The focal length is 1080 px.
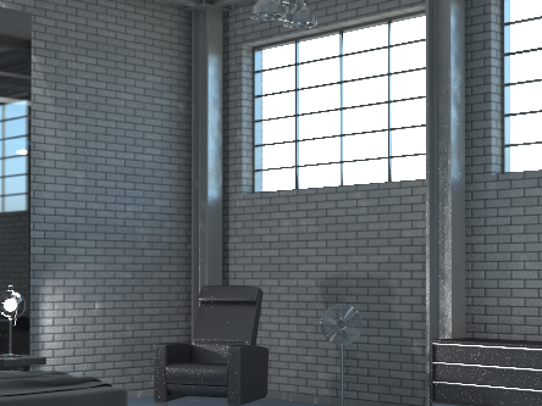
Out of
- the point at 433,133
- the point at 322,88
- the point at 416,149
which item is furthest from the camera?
the point at 322,88

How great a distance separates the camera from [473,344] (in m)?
8.90

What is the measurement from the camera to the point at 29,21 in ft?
31.1

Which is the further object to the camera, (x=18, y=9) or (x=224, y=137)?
(x=224, y=137)

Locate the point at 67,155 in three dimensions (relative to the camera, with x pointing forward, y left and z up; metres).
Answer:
(9.88, 1.87, 0.44)

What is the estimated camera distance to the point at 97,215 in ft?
33.1

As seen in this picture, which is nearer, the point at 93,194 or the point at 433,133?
the point at 433,133

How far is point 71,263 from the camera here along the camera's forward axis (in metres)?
9.85

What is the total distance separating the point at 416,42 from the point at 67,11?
3175mm

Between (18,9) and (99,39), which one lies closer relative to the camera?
(18,9)

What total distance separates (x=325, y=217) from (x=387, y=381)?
1.62m

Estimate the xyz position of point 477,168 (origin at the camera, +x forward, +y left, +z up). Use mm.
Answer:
(9030, -1674, 273)

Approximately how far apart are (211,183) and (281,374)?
6.61 feet

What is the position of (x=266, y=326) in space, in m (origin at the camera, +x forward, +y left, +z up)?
(10.52, 0.04, -1.20)

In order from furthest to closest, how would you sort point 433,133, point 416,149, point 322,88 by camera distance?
1. point 322,88
2. point 416,149
3. point 433,133

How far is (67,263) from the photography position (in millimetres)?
9817

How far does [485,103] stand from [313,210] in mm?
1984

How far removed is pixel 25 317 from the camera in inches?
365

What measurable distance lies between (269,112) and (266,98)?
155 mm

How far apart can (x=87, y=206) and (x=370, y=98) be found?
2.79 meters

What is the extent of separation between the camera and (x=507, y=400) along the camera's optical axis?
814 cm

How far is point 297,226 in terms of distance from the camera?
33.9 feet

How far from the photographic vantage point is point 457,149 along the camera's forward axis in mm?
8922
